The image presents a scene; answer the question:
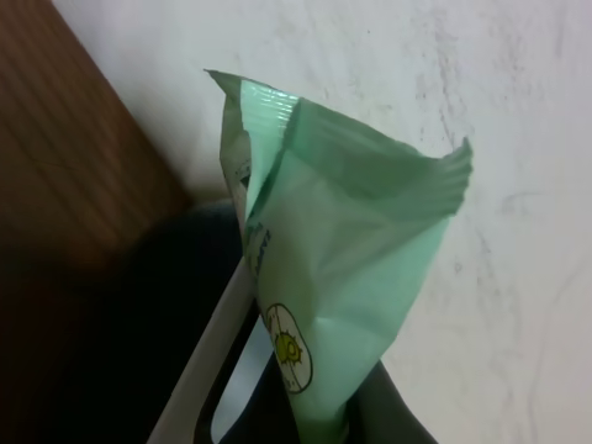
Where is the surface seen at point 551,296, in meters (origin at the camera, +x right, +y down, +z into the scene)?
(0.148, 0.043, 0.222)

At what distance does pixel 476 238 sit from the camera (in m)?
0.21

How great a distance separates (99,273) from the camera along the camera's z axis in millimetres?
167

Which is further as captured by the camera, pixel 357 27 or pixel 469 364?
pixel 469 364

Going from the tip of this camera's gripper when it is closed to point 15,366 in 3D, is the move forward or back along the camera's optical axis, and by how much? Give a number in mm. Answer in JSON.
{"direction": "forward", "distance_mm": 38}

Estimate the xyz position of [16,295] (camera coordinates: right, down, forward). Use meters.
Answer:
(-0.093, 0.025, 0.137)

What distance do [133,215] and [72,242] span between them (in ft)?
0.11

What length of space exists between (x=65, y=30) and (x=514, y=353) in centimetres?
31.1

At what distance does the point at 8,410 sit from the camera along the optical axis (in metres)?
0.13

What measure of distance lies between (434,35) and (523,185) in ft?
0.27

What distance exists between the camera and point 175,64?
6.97 inches

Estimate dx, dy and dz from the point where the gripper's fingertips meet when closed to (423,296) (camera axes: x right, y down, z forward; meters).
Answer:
(0.074, 0.011, 0.148)

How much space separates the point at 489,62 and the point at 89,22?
6.52 inches

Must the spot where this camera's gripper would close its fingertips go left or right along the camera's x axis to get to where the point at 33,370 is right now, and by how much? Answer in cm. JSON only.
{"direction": "left", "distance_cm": 9.2}

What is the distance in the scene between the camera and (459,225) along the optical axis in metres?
0.20

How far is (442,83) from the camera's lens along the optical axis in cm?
16.0

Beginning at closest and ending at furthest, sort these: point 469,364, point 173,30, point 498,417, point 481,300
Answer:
point 173,30 < point 481,300 < point 469,364 < point 498,417

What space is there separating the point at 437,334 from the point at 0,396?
0.762ft

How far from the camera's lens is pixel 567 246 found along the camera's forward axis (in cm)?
19.8

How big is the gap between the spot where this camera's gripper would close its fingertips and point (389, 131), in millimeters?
118

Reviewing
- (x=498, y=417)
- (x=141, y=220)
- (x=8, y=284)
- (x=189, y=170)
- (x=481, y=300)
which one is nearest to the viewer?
(x=8, y=284)

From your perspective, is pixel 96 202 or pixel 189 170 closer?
pixel 96 202

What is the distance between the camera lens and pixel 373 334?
0.215 ft

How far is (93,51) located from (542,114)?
19.5 centimetres

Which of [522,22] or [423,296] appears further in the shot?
[423,296]

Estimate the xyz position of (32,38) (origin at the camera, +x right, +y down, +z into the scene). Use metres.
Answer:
(-0.102, -0.071, 0.159)

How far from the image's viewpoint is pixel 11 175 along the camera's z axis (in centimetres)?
14.2
